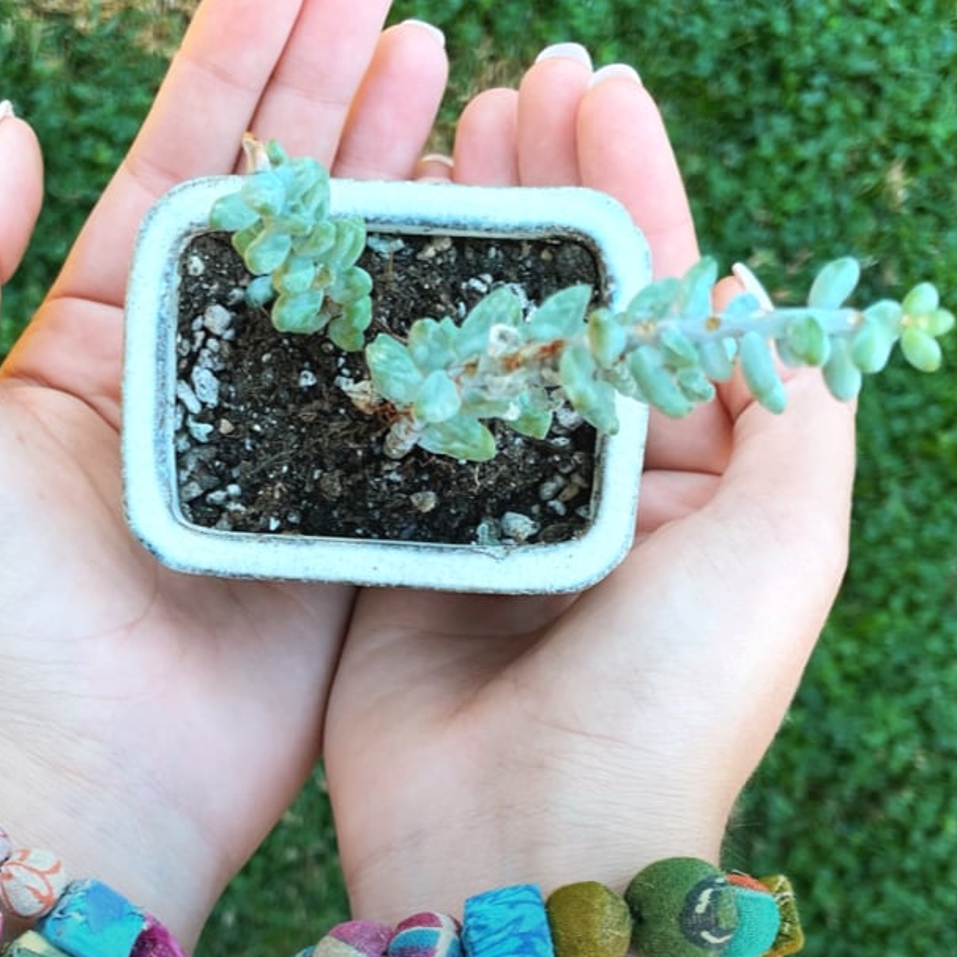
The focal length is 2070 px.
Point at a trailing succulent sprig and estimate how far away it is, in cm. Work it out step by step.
Location: (552, 330)
Opposite edges: (249, 292), (930, 368)
Size in the image = sqrt((930 - 249)^2 + (368 - 292)^2) = 685 px
Real size: about 11.2 cm
Depth = focal length * real size / size in the image = 2070 * 11.2 / 685 = 33.8 cm
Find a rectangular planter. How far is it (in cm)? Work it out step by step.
Location: (341, 551)
Opposite edges: (123, 418), (639, 404)
Size in the image = sqrt((639 - 123)^2 + (418 - 404)^2) = 516 px
Real size: about 9.7 cm
Depth = focal length * real size / size in the image = 2070 * 9.7 / 516 = 38.9 cm
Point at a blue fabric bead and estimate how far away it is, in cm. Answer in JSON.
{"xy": [510, 942], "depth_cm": 39.3}
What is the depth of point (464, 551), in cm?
38.8
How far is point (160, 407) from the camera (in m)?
0.390
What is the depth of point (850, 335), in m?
0.312
